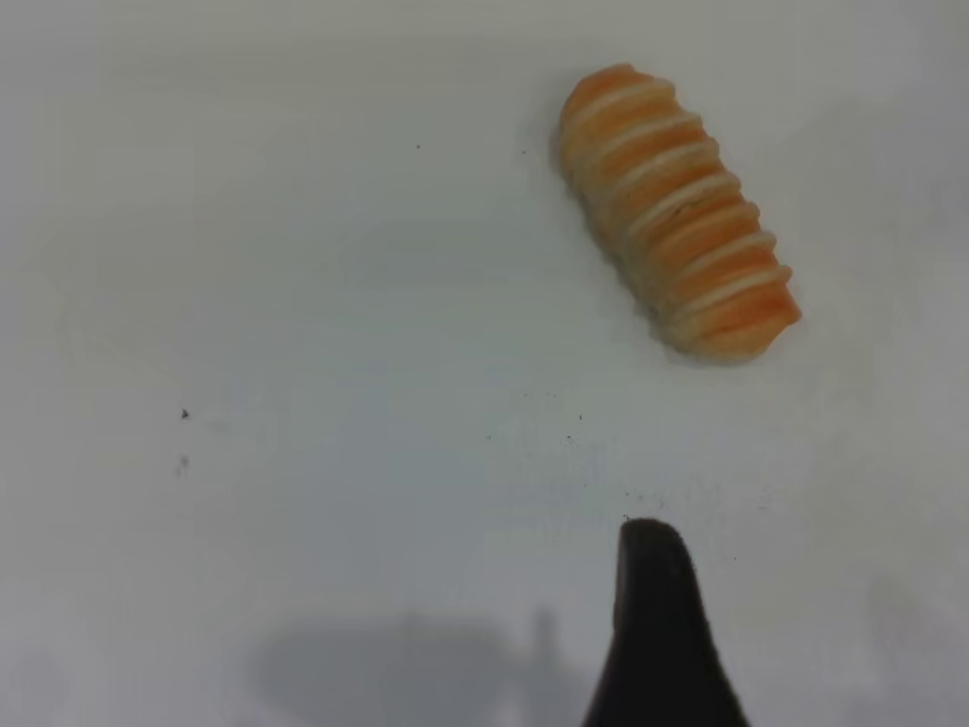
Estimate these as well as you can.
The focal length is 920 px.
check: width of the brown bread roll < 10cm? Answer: Yes.
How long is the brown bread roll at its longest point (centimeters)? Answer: 14.6
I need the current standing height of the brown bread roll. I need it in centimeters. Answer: 4.3
